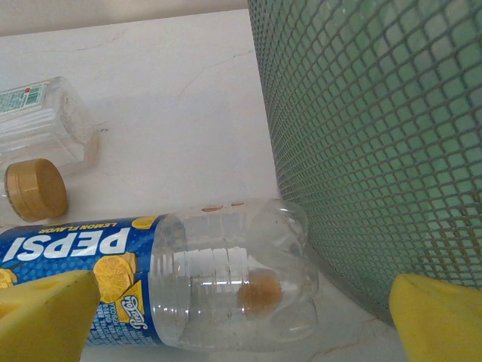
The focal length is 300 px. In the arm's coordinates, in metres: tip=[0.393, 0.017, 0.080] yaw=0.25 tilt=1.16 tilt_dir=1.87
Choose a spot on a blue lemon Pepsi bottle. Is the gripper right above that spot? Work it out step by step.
Blue lemon Pepsi bottle: at (226, 283)
Spot straight below the gripper: (248, 303)
Gap right in the image ≈ -0.007 m
Gap up in the image ≈ 0.007 m
Image right, in the arm's axes = (cos(yaw), sin(yaw)) = (cos(0.25), sin(0.25)) = (0.969, 0.247)
Image up, in the arm's axes = (-sin(yaw), cos(yaw)) = (-0.247, 0.969)
Move = gap right × image right + gap up × image up = -0.007 × (0.969, 0.247) + 0.007 × (-0.247, 0.969) = (-0.009, 0.005) m
New position = tip + move = (0.393, 0.017) + (-0.009, 0.005) = (0.384, 0.022) m
Length of the move = √((-0.009)² + 0.005²) = 0.010 m
Lined up (within 0.02 m)? 0.010 < 0.02, so yes
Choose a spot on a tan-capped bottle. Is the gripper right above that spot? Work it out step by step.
Tan-capped bottle: at (34, 188)
Spot straight below the gripper: (248, 303)
Gap right in the image ≈ -0.132 m
Gap up in the image ≈ 0.075 m
Image right, in the arm's axes = (cos(yaw), sin(yaw)) = (cos(0.25), sin(0.25)) = (0.969, 0.247)
Image up, in the arm's axes = (-sin(yaw), cos(yaw)) = (-0.247, 0.969)
Move = gap right × image right + gap up × image up = -0.132 × (0.969, 0.247) + 0.075 × (-0.247, 0.969) = (-0.146, 0.040) m
New position = tip + move = (0.393, 0.017) + (-0.146, 0.040) = (0.247, 0.057) m
Length of the move = √((-0.146)² + 0.040²) = 0.151 m
Lined up (within 0.02 m)? 0.151 ≥ 0.02, so no
